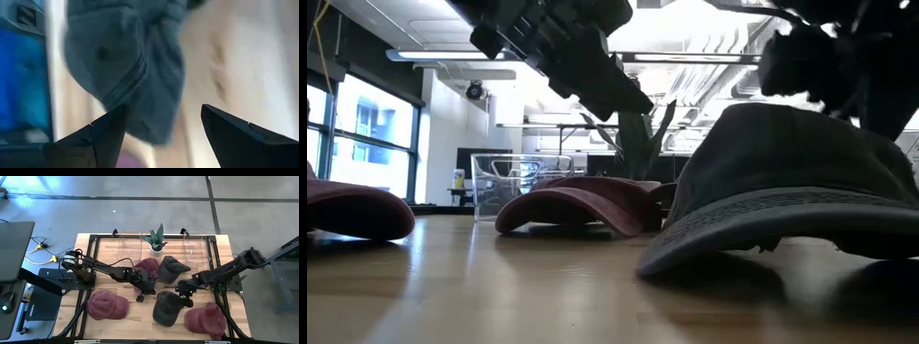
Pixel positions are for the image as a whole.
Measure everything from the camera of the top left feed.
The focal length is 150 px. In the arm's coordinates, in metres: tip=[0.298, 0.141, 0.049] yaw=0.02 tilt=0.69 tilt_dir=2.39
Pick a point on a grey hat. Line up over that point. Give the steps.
Grey hat: at (126, 65)
Going straight down, the gripper lands at: (189, 106)
Error right in the image ≈ -0.034 m
Error up in the image ≈ 0.036 m
Image right, in the arm's axes = (cos(yaw), sin(yaw)) = (cos(0.02), sin(0.02)) = (1.000, 0.020)
Image up, in the arm's axes = (-sin(yaw), cos(yaw)) = (-0.020, 1.000)
Move = error right × image right + error up × image up = -0.034 × (1.000, 0.020) + 0.036 × (-0.020, 1.000) = (-0.035, 0.035) m
New position = tip + move = (0.298, 0.141) + (-0.035, 0.035) = (0.263, 0.176) m
Length of the move = √((-0.035)² + 0.035²) = 0.049 m
Lined up to begin with (within 0.02 m)? 0.049 ≥ 0.02, so no
